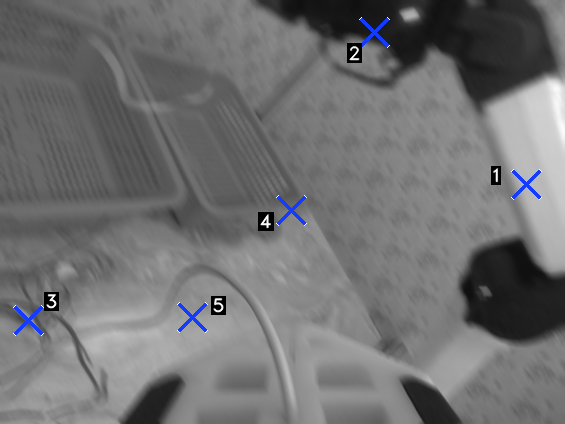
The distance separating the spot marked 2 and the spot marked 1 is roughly 0.181 metres.
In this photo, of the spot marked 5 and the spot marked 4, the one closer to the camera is the spot marked 5.
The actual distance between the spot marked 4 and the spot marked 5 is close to 0.397 metres.
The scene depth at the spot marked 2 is 0.271 metres.
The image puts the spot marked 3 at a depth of 0.357 metres.
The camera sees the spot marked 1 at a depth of 0.292 metres.
